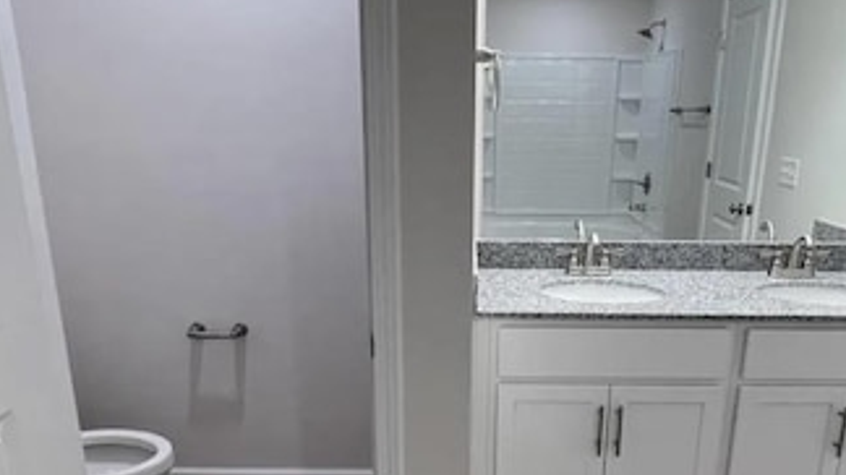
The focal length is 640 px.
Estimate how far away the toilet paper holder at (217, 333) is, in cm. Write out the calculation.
Edge pixels: (186, 331), (249, 331)
Physical span ≈ 21.9 cm
Span in pixels = 249 - 186 = 63 px
Depth = focal length × physical span / span in pixels = 640 × 21.9 / 63 = 222.5 cm
